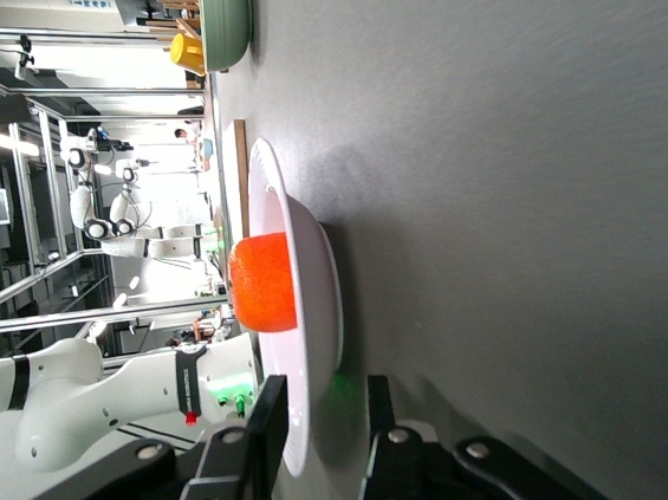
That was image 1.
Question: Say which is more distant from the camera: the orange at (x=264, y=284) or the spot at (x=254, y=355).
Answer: The spot at (x=254, y=355).

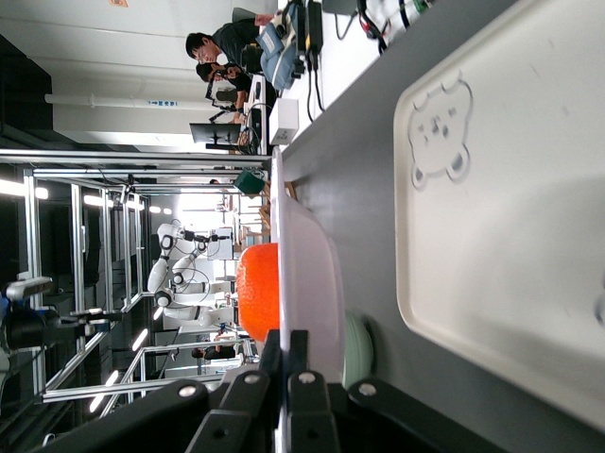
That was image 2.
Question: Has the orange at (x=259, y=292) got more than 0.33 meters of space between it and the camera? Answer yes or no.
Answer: No.

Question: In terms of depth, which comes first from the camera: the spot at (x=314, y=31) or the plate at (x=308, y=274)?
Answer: The plate at (x=308, y=274).

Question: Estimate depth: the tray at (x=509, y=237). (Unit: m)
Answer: 0.275 meters.

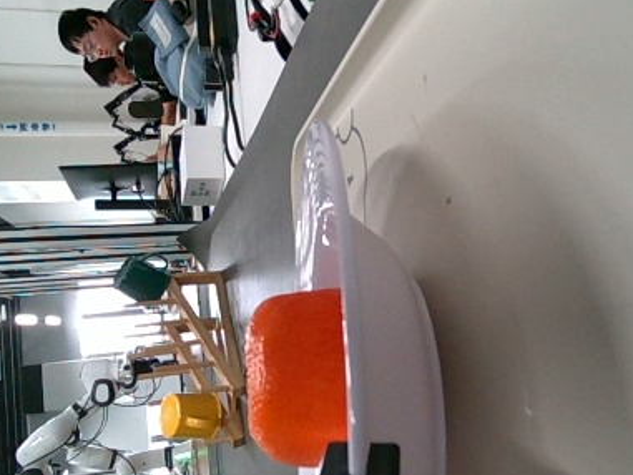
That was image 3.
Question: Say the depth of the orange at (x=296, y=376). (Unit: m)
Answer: 0.211 meters.

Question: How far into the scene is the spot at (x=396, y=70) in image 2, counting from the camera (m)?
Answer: 0.464 meters.

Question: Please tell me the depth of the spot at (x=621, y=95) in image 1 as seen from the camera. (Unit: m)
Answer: 0.080 meters.

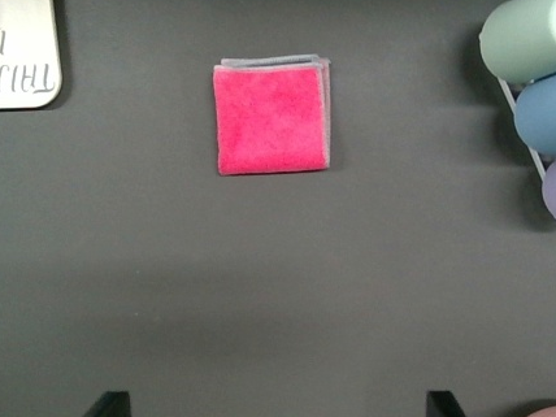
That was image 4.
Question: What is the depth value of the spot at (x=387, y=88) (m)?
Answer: 0.541 meters.

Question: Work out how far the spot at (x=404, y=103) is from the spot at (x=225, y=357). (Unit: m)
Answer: 0.362 meters.

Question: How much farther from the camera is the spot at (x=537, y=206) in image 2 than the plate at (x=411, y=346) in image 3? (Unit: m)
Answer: 0.074 meters.

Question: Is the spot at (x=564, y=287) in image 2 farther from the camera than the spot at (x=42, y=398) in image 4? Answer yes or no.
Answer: No.

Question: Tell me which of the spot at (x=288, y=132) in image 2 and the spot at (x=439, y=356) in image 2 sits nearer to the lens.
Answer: The spot at (x=439, y=356) in image 2.

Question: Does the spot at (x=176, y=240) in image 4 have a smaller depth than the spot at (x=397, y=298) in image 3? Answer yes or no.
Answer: No.

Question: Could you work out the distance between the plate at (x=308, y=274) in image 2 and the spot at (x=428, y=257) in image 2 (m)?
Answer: 0.246 meters.

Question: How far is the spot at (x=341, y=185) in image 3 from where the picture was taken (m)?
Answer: 0.192 meters.

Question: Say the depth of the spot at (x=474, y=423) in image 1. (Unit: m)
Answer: 0.137 meters.

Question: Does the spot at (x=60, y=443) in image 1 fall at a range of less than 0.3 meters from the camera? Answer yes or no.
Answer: No.

